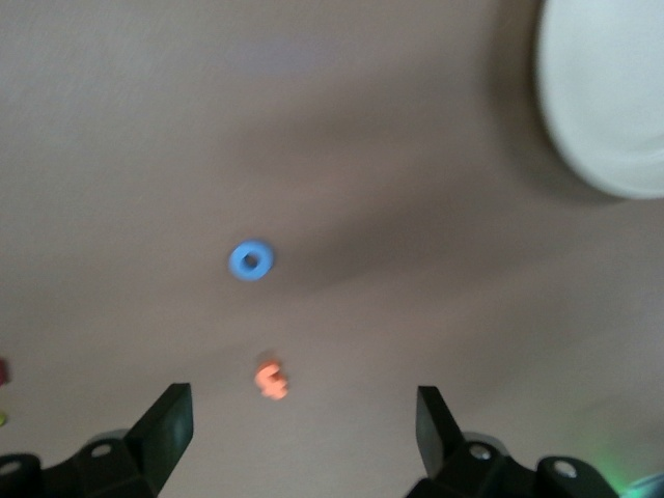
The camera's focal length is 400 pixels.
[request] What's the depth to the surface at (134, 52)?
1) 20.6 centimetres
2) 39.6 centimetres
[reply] 1
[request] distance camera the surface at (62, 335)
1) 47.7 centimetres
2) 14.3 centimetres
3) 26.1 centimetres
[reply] 3
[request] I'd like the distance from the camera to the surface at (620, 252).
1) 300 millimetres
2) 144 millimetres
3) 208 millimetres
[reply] 1
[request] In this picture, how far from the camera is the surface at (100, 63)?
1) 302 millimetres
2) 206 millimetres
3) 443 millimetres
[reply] 2
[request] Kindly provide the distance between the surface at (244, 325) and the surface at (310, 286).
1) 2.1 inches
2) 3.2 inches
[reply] 1
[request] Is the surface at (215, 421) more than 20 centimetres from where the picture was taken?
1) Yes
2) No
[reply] 1
